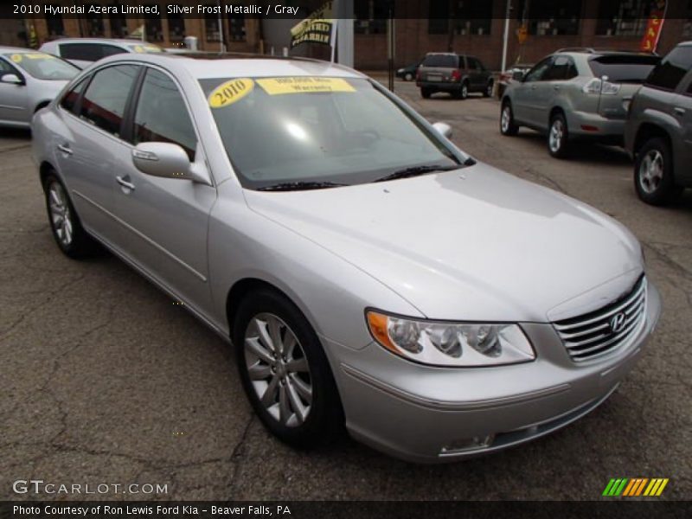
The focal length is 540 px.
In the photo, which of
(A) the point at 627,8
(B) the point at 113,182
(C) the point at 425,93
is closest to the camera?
(B) the point at 113,182

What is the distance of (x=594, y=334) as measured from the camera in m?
2.02

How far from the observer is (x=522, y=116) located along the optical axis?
413 inches

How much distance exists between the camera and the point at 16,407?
2.63m

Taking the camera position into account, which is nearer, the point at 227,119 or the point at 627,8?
the point at 227,119

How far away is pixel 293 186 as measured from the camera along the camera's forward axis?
8.36ft

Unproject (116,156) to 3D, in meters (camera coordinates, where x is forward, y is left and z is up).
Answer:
(3.31, 1.40, 0.63)

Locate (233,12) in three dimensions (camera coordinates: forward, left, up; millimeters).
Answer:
(44844, 9320, 20391)

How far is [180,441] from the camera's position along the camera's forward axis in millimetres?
2428

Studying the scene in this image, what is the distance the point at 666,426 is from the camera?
2531mm

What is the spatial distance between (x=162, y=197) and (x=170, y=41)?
161ft

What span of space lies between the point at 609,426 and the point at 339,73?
254cm

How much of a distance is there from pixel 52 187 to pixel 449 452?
157 inches

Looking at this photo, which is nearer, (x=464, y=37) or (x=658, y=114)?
(x=658, y=114)

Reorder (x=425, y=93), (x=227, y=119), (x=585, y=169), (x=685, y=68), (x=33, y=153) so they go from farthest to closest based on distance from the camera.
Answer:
1. (x=425, y=93)
2. (x=585, y=169)
3. (x=685, y=68)
4. (x=33, y=153)
5. (x=227, y=119)

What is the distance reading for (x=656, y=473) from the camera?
2262 mm

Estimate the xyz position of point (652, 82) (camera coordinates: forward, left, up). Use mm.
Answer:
(6211, -3507, 2023)

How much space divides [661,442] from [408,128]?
2.15 meters

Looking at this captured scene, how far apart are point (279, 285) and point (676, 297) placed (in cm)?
313

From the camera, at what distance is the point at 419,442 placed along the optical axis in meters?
1.86

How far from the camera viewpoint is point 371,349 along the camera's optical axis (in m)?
1.85

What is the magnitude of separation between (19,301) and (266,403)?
91.3 inches

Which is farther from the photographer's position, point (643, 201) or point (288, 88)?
point (643, 201)
